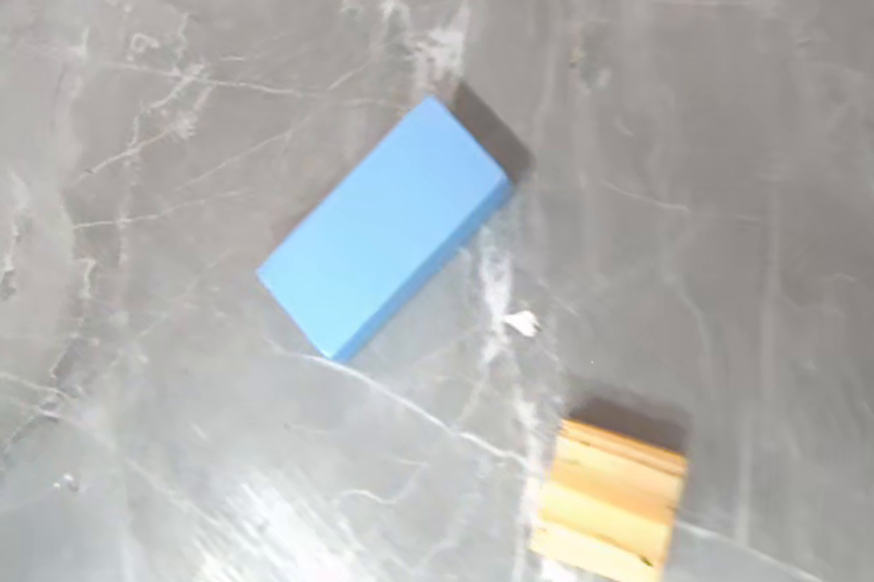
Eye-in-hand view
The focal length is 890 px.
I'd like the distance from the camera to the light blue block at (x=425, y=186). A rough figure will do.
The light blue block at (x=425, y=186) sits about 21cm away.
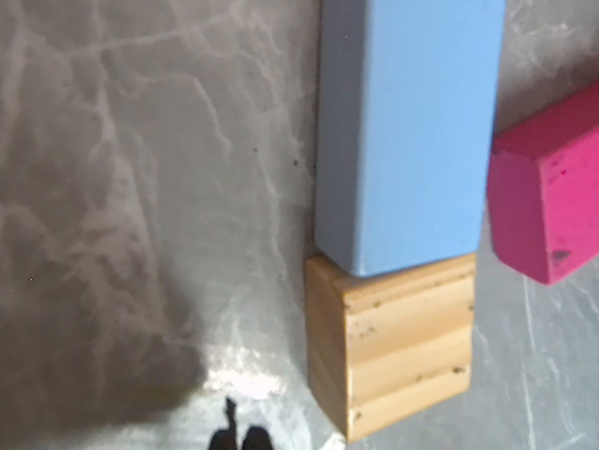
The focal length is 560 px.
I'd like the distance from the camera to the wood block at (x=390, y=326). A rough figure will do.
The wood block at (x=390, y=326) sits about 10cm away.
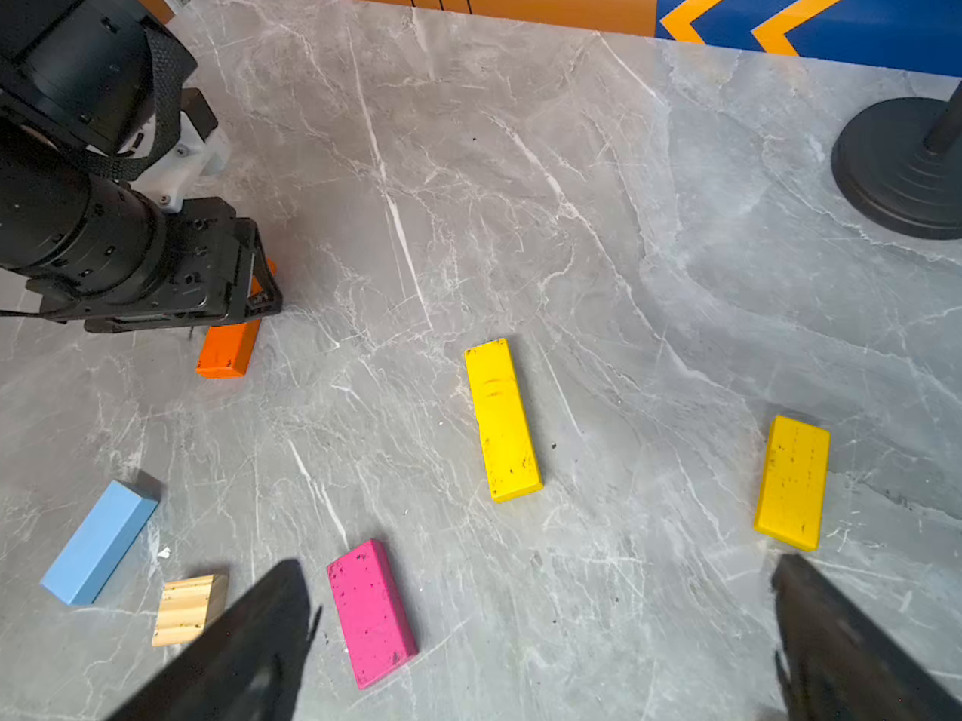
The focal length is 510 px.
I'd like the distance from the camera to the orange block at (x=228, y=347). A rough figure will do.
The orange block at (x=228, y=347) sits about 36cm away.
